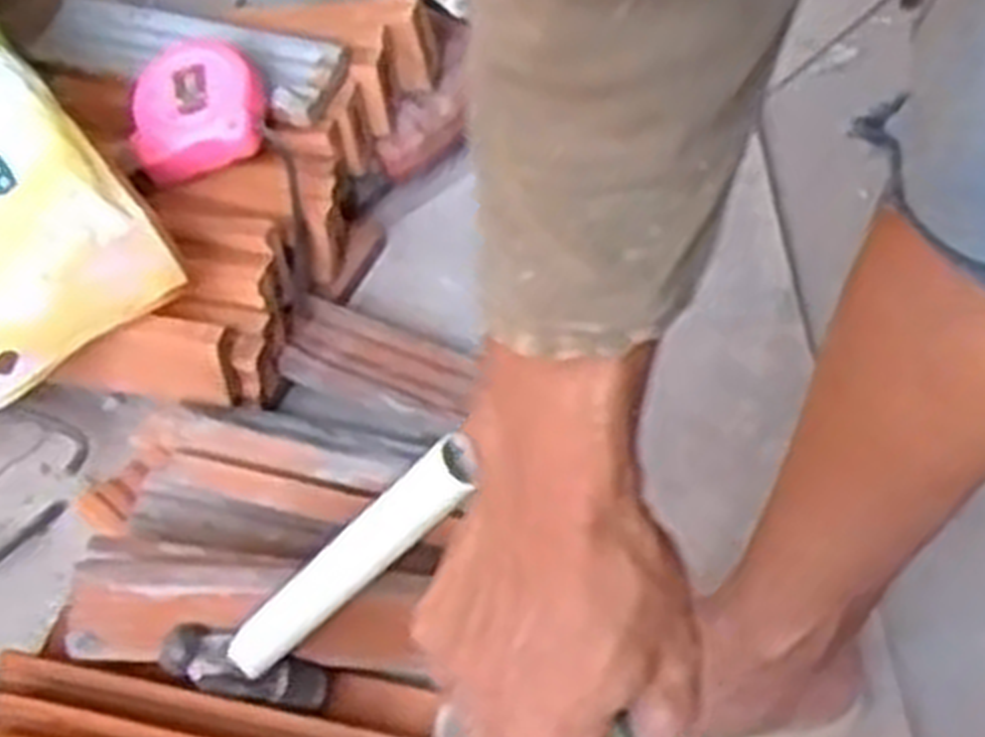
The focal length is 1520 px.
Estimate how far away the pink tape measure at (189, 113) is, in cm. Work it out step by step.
Opposite edges: (195, 38), (195, 181)
Physical size across the line of sight ≈ 9.3 cm
Size in pixels = 181 - 38 = 143 px
Depth = focal length · physical size / size in pixels = 1520 · 9.3 / 143 = 98.9 cm
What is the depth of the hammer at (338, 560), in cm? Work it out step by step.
Opposite edges: (164, 670), (468, 442)
Physical size across the line of sight ≈ 18.0 cm
Size in pixels = √((468 - 164)² + (670 - 442)²) = 380 px
Depth = focal length · physical size / size in pixels = 1520 · 18.0 / 380 = 72.0 cm
